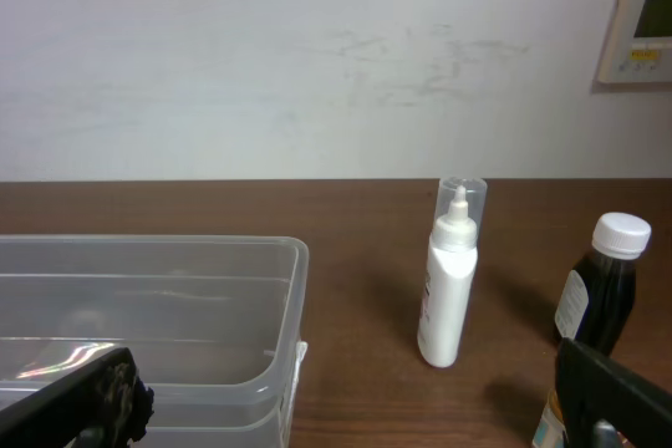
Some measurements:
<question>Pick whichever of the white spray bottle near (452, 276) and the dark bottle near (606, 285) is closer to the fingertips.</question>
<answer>the white spray bottle</answer>
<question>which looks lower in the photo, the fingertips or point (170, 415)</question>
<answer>point (170, 415)</answer>
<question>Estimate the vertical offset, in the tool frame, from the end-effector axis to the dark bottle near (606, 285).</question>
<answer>3.3 inches down</answer>
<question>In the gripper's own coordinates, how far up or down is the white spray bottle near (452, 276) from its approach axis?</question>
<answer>2.7 inches down</answer>
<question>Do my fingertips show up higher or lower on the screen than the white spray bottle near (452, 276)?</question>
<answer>lower</answer>
